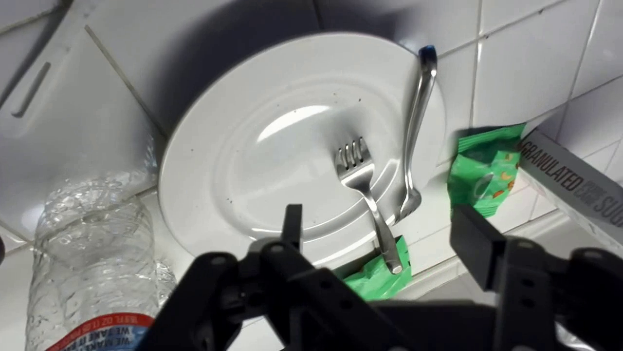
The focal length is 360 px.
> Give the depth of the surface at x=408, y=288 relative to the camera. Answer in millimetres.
483 millimetres
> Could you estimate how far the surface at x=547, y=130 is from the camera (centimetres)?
35.5 centimetres
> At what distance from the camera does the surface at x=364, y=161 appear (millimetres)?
276 millimetres
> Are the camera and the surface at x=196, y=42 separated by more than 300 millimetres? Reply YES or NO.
NO
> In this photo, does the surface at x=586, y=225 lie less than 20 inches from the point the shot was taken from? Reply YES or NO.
YES
